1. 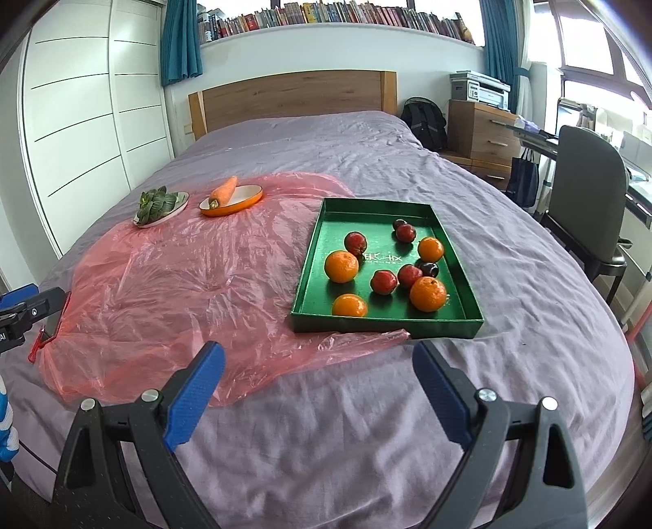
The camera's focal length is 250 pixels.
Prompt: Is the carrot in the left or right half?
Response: Left.

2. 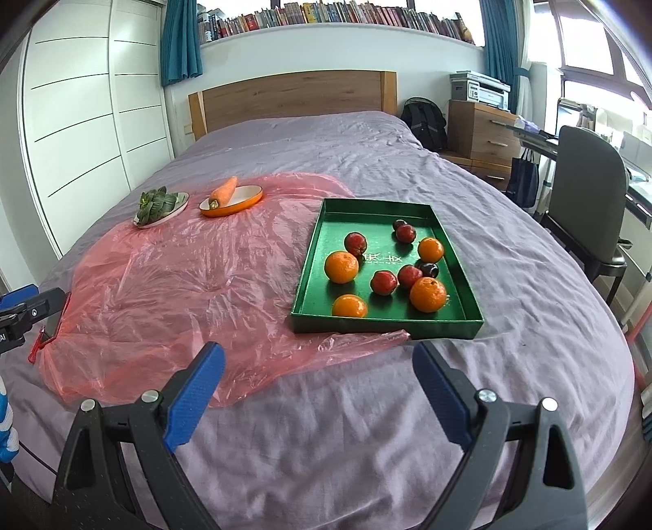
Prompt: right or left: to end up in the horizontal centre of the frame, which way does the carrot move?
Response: Right.

